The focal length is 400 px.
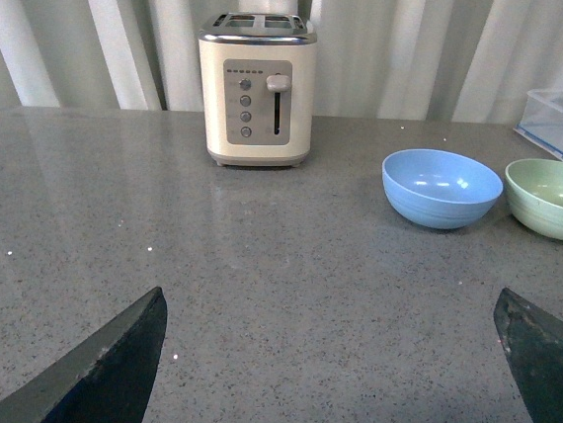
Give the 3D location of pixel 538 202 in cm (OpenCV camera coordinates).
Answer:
(27.7, -1.0, 41.5)

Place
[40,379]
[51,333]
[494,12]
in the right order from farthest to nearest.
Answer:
[494,12]
[51,333]
[40,379]

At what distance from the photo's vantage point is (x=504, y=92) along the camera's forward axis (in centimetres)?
76.7

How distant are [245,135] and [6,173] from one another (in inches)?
13.49

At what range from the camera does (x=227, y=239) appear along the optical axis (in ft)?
1.420

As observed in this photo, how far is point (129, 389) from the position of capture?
81 millimetres

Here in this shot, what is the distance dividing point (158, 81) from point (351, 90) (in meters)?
0.391

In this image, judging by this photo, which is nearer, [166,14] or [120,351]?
[120,351]

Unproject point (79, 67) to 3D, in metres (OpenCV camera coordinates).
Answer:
(-0.393, -0.280, 0.776)

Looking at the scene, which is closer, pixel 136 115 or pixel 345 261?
pixel 345 261

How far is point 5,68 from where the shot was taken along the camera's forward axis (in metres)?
0.773

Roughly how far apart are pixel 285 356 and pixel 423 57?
24.87 inches

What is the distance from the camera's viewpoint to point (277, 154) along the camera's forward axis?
0.546 metres

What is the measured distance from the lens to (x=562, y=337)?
7.8 centimetres

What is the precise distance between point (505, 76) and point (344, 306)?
65.2 centimetres

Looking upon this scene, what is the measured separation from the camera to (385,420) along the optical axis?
0.845 ft

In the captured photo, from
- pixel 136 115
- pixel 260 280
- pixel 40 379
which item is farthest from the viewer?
pixel 136 115

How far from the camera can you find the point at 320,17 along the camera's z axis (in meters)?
0.684

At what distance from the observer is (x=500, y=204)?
510 mm

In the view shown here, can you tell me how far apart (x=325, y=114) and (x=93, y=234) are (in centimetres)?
51.1

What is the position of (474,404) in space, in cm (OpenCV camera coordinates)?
(13.4, 13.4, 26.7)

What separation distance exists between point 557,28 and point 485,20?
13.6 cm
